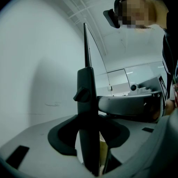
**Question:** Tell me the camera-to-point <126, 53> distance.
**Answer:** Maybe 1.72 meters.

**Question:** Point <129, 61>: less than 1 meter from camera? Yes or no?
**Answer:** no

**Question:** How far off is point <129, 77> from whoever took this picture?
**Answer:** I'd estimate 1.71 meters.

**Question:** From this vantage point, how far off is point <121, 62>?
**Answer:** That's 1.87 meters.

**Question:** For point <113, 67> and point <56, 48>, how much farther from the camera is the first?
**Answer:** 1.60 meters, approximately.

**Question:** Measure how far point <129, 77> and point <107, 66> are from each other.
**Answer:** It's about 1.03 meters.

